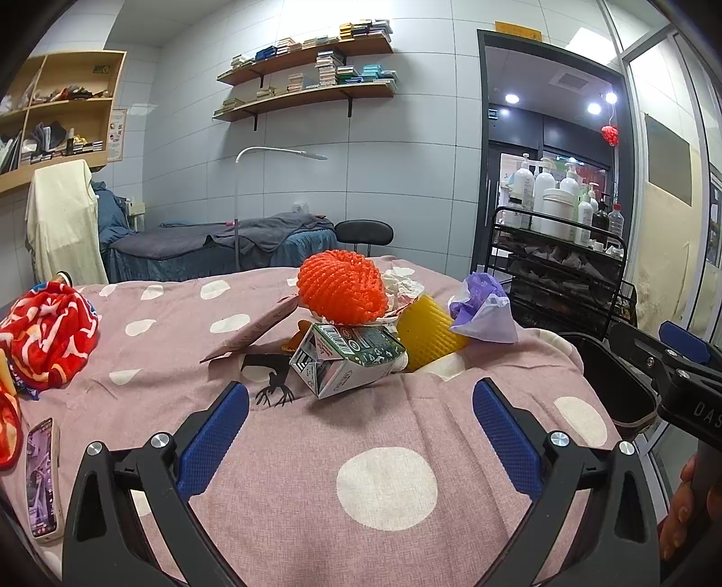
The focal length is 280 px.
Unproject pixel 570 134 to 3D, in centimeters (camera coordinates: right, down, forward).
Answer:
(336.9, -273.3, 288.2)

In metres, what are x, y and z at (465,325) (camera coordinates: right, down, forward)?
(0.113, 0.024, 0.291)

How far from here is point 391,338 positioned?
287 mm

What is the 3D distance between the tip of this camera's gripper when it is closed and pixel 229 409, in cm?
6.4

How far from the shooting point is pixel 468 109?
1107 mm

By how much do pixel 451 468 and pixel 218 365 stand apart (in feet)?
0.797

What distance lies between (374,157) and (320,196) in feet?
1.305

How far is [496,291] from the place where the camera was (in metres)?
0.290

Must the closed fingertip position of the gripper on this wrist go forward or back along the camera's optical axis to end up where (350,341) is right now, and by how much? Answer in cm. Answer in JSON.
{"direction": "forward", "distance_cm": 10.0}

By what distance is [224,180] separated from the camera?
5.559 feet

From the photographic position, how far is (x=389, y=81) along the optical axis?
1.031 m

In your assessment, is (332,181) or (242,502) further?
(332,181)

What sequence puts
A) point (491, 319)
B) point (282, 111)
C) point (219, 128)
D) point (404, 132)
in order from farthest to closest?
point (219, 128) > point (282, 111) > point (404, 132) > point (491, 319)

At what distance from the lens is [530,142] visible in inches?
127.83

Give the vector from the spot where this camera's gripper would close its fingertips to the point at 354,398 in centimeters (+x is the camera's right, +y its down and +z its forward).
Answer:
(-0.7, 5.3, 11.5)

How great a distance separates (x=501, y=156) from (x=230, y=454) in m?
4.715

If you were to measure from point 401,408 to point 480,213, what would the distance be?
133.9 cm

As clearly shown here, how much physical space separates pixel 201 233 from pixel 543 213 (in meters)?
1.612

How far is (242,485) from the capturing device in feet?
0.489

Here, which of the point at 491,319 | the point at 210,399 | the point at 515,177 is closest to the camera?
the point at 210,399

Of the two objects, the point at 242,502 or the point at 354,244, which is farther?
the point at 354,244

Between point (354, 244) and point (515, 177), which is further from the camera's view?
point (354, 244)

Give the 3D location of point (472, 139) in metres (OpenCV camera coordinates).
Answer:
(0.565, -0.841, 1.167)

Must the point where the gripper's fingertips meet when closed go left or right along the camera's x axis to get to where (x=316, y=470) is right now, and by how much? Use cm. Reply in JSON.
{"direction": "left", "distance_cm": 3.2}

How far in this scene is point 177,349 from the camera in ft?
1.083

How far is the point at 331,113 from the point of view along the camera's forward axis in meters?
1.325

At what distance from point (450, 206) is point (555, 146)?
12.323 feet
